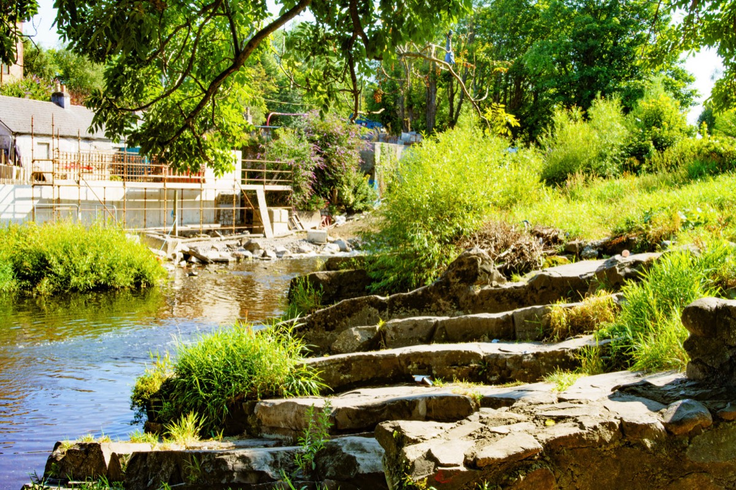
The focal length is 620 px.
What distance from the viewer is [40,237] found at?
15.2m

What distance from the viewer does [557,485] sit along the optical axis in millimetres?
3309

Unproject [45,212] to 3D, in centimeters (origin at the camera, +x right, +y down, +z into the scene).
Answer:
(-1079, -110, 2061)

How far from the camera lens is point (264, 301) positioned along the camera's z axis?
14.4 metres

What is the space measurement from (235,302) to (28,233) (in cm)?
584

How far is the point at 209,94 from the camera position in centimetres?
518

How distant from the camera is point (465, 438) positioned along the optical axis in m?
3.47

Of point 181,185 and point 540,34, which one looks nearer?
point 181,185

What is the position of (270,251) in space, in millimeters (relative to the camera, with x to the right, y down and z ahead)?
(-3599, 237, 22641)

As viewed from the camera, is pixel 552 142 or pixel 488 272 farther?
pixel 552 142

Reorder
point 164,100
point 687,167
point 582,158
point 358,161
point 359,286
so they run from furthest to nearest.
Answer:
1. point 358,161
2. point 582,158
3. point 687,167
4. point 359,286
5. point 164,100

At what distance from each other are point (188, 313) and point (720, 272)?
1047cm

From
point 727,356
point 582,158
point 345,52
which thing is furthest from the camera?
point 582,158

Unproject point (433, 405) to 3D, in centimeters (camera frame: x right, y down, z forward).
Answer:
(49, 120, 460)

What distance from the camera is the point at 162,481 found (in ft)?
15.3

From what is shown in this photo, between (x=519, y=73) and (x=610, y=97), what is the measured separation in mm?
9688

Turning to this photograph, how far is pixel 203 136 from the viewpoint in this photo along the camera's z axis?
820 centimetres

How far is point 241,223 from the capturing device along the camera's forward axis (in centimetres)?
2812

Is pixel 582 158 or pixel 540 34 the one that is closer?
pixel 582 158

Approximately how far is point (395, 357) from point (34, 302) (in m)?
10.9

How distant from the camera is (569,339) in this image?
594 centimetres

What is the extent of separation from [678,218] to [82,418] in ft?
25.6

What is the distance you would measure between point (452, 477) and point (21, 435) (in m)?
5.66
